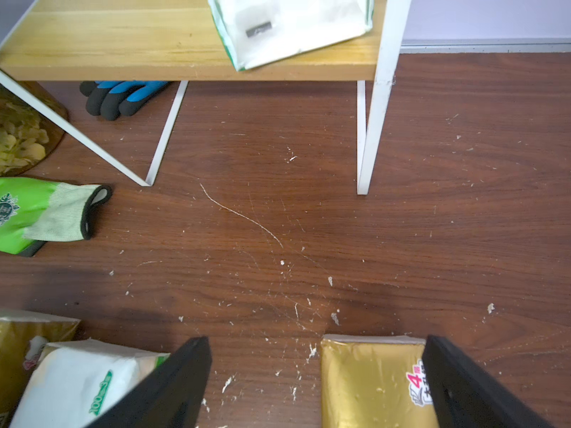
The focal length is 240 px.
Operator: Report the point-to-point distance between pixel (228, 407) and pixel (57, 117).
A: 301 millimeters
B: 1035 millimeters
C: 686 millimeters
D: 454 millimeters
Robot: A
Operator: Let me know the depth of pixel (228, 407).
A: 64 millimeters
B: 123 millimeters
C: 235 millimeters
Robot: C
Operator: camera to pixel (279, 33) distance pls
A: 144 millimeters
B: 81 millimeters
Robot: A
